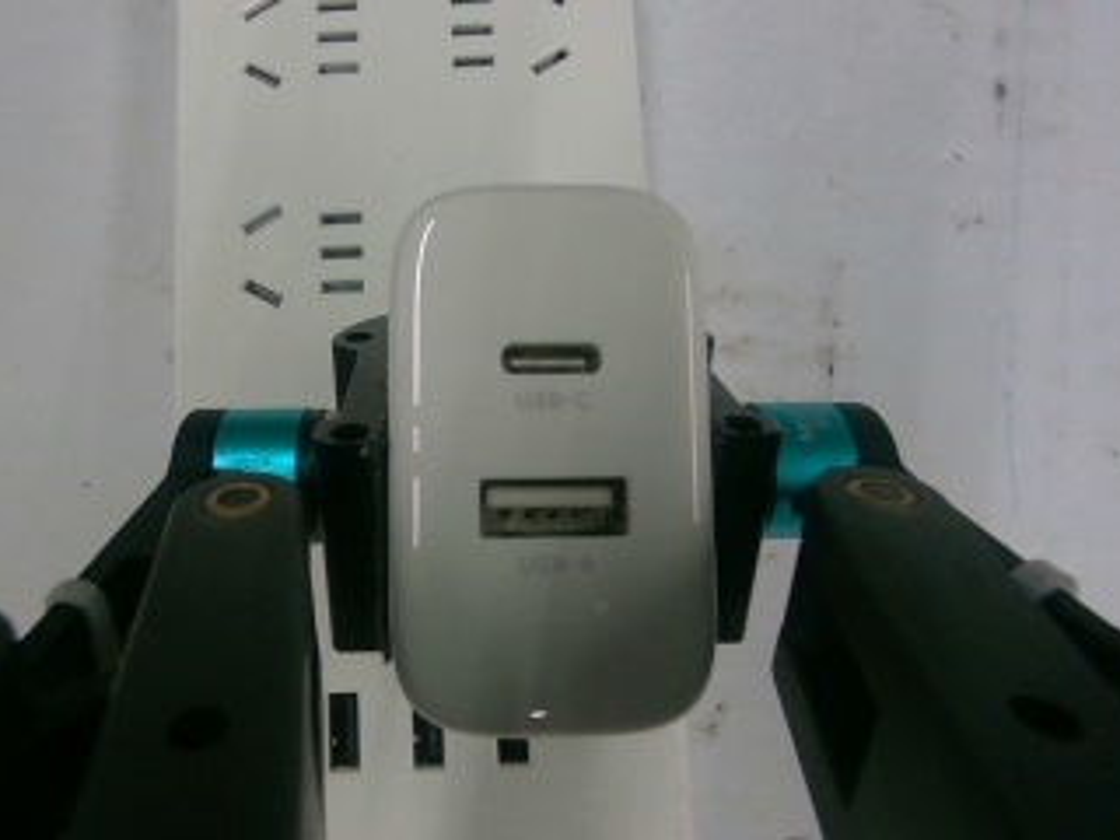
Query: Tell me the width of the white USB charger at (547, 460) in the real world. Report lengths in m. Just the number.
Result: 0.034
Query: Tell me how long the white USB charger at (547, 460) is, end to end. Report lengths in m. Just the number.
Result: 0.059
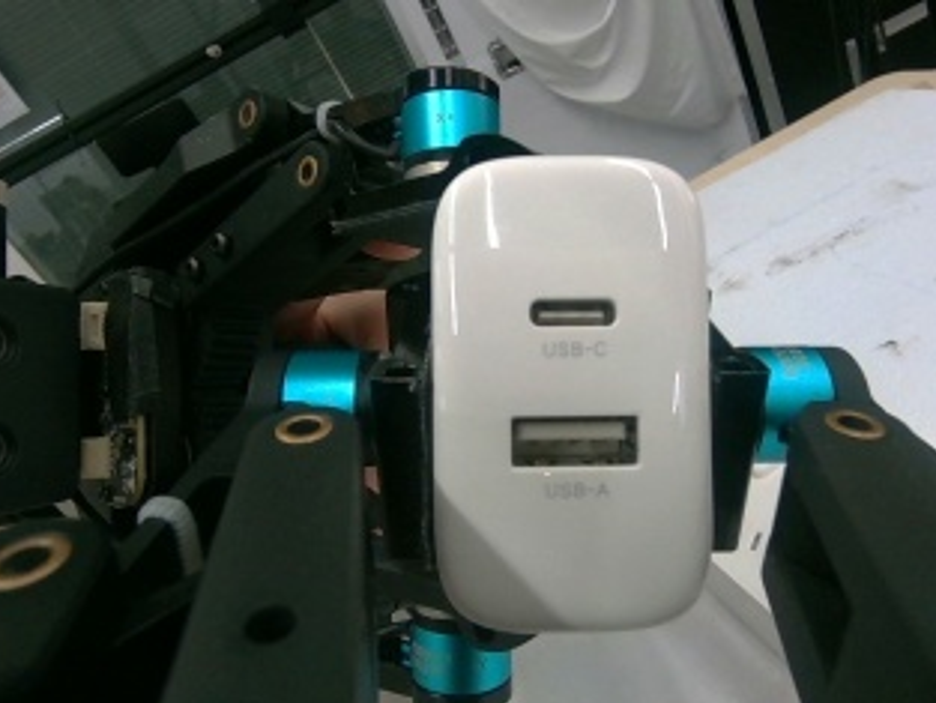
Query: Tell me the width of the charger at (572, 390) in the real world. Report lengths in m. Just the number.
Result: 0.034
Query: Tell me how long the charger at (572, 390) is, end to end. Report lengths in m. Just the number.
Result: 0.057
